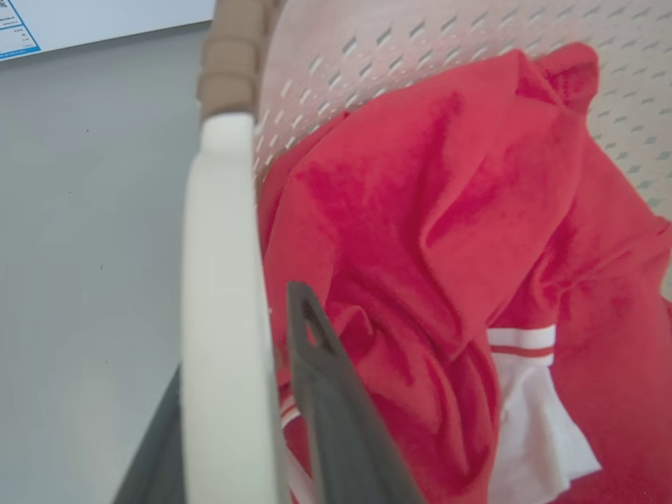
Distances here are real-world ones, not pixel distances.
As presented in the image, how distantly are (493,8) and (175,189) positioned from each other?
0.516 ft

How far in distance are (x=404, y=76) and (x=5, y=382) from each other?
0.713 ft

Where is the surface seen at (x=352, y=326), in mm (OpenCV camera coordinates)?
(5, 25, 143)

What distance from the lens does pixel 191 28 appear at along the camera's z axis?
8.56 inches

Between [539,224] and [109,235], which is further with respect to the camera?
[109,235]

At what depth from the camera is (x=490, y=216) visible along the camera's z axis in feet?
0.474

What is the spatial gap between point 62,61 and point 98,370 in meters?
0.164

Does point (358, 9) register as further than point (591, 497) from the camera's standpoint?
No

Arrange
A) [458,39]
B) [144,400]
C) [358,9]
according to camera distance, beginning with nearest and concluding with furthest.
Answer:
[358,9], [458,39], [144,400]

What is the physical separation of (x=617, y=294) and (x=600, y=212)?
0.032 meters

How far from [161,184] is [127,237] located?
32 mm

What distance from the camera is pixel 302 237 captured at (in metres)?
0.128

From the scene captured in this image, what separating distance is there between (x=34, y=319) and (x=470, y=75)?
0.691 feet

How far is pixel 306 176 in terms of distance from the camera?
130mm

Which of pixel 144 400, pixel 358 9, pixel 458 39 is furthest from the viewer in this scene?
pixel 144 400

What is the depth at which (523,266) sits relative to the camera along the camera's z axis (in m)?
0.146

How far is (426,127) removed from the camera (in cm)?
13.5

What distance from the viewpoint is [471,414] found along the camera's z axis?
153 millimetres

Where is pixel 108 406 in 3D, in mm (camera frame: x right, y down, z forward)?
(-107, 73, 183)

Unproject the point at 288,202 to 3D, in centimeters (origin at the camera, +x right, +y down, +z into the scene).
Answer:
(-1.5, -1.5, 12.7)

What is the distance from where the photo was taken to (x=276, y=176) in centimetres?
13.5

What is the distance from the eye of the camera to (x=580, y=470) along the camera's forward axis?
17.1 cm
